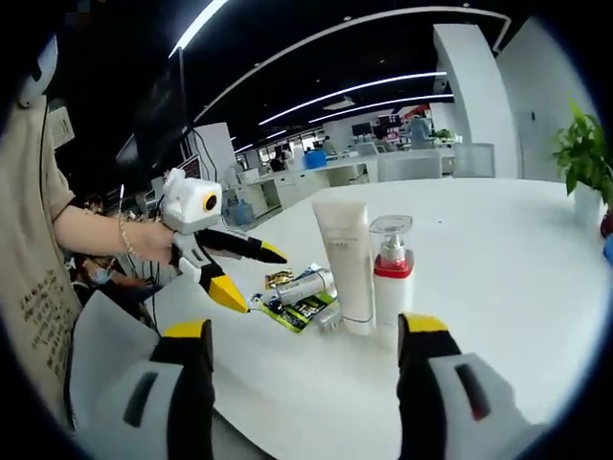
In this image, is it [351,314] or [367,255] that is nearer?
[367,255]

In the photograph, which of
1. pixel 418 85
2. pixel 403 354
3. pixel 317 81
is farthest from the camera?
pixel 418 85

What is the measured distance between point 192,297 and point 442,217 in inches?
28.10

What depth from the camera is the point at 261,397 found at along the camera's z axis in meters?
0.180

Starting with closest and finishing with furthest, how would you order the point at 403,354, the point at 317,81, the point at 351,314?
the point at 403,354
the point at 351,314
the point at 317,81

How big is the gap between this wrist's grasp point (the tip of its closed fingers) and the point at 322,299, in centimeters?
21.7

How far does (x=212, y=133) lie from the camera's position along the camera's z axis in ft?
12.975

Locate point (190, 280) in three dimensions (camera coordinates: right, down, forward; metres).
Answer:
(-0.352, 0.156, 0.536)

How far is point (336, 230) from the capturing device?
0.202 meters

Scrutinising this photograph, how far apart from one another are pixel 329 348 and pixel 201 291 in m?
0.377

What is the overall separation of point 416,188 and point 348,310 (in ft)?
2.568

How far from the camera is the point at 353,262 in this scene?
0.662 feet

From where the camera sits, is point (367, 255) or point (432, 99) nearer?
point (367, 255)

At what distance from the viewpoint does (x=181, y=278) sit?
0.561 meters

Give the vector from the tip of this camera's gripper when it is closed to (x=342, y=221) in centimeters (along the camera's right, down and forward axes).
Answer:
(2.6, -6.3, 6.7)

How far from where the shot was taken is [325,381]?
189mm

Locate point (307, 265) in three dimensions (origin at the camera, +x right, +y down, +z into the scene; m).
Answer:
(0.008, 0.084, 0.459)

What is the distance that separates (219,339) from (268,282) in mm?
175

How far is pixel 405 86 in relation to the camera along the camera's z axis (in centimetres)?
382.1

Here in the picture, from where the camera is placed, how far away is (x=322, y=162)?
2.917 m

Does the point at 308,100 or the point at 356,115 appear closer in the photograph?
the point at 308,100

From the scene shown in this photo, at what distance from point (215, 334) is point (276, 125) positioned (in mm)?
5660

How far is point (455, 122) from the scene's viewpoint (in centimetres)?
368.6

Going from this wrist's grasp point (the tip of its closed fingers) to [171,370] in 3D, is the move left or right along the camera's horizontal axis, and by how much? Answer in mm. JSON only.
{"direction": "left", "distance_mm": 64}

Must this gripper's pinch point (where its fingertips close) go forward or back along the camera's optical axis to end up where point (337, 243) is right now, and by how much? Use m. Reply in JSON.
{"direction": "forward", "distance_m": 0.078}

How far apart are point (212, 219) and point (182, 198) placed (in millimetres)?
58

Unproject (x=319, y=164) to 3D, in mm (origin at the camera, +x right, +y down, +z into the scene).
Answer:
(225, -980, 2910)
